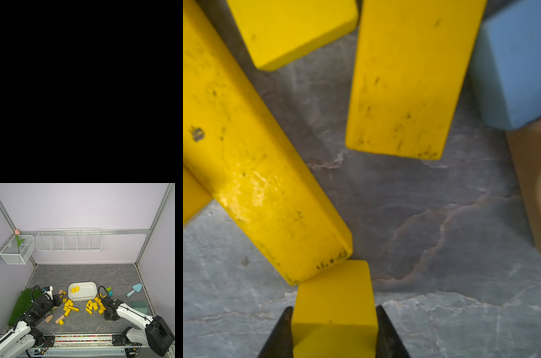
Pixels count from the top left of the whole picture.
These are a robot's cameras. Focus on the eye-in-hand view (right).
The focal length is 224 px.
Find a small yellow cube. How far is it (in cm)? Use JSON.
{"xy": [333, 290], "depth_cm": 8.9}
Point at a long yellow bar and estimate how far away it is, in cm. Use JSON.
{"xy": [223, 138], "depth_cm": 6.8}
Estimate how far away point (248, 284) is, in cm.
11.0
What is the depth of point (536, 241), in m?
0.09
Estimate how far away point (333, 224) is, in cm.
8.2
